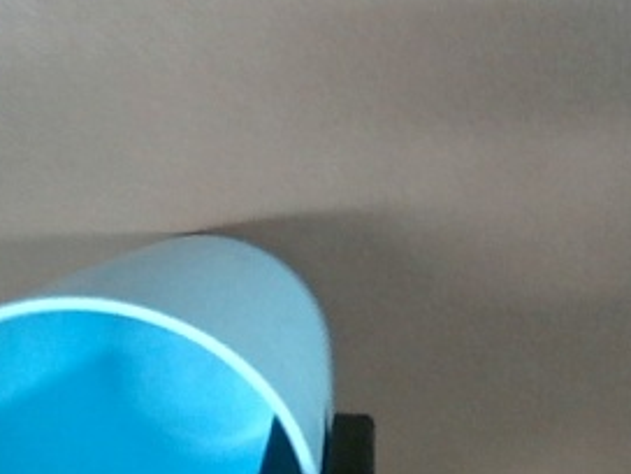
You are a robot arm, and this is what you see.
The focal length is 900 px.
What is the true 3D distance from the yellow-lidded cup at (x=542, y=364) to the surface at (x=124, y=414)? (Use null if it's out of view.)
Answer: null
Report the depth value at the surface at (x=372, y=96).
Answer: 20.1 centimetres.
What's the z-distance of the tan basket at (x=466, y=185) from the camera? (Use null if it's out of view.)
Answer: null
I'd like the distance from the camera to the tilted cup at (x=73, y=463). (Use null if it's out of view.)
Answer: 19.8 centimetres.
